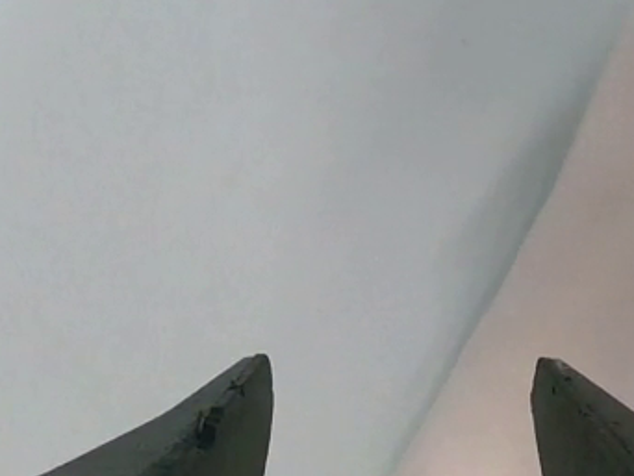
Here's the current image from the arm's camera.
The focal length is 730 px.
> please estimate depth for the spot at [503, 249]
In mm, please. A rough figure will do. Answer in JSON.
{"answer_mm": 257}
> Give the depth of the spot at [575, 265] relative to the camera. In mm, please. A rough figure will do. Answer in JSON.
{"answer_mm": 249}
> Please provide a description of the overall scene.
The photo shows a close view of a mostly plain, pale bluish-grey area that meets a pinkish-beige area along a slanted boundary on the right. Two dark gripper fingers reach in from the bottom. No other distinct objects are clearly visible.
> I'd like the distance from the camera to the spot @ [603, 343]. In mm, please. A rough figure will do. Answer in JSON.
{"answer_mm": 249}
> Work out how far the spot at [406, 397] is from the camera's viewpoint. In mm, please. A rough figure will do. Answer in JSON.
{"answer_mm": 274}
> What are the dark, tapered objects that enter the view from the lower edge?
They appear to be the fingers of the gripper.
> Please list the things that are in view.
Two dark gripper fingers, a pale bluish-grey area, a pinkish-beige area
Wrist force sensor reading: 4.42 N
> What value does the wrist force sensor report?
4.42 N
